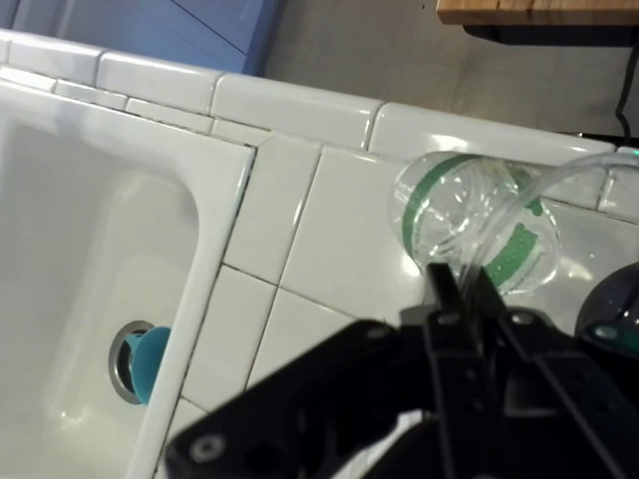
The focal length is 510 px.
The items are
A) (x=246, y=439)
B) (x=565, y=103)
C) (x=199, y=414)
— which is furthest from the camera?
(x=565, y=103)

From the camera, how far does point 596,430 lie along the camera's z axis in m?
0.08

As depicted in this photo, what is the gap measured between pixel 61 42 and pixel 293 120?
311 millimetres

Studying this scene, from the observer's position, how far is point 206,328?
0.42 metres

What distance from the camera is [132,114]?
0.49 meters

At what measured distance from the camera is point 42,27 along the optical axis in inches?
40.30

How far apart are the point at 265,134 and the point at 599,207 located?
0.821 feet

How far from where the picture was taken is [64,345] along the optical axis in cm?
75.5

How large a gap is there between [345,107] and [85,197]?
488 millimetres

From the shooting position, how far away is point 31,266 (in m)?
0.69

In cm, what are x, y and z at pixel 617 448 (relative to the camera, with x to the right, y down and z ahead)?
(4.5, 3.2, 7.2)

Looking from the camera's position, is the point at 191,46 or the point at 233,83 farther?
the point at 191,46

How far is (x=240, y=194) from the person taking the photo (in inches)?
16.29

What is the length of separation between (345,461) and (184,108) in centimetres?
40.1

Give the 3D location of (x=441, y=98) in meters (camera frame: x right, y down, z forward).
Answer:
(0.323, -0.375, 1.322)

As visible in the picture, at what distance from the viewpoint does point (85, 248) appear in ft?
2.46

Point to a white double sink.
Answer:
(61,284)

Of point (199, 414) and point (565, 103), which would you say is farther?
point (565, 103)

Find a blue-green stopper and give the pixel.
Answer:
(151, 362)

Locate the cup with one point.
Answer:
(416, 208)
